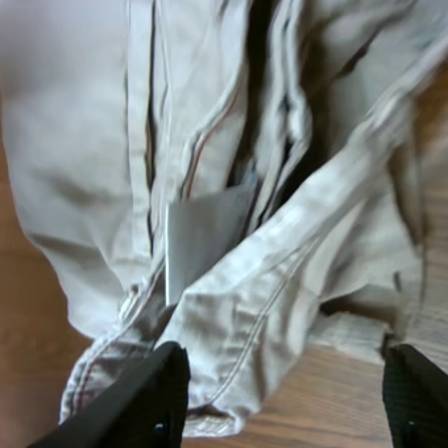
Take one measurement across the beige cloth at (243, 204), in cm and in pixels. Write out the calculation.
True size ≈ 24.4 cm
Opposite edges: (16, 204), (418, 204)
Size in the image = 418 - 16 = 402 px
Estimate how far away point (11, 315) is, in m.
0.44
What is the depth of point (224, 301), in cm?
18.3
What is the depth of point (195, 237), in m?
0.18
